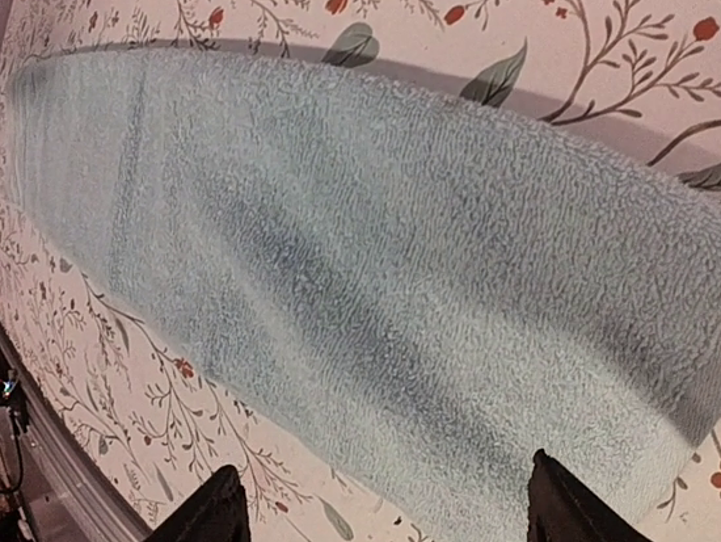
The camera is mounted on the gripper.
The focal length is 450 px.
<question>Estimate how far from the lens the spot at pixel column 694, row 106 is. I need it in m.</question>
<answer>I'd say 0.099 metres.</answer>
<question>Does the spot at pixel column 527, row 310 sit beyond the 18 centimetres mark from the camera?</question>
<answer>no</answer>
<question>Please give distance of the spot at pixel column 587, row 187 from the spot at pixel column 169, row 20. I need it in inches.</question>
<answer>I'd say 9.4 inches.</answer>
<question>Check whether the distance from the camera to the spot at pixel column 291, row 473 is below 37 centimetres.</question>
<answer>yes</answer>
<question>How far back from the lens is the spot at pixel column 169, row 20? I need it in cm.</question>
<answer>Close to 21.7 centimetres.</answer>
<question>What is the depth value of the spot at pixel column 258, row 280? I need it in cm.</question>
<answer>That's 18.6 centimetres.</answer>
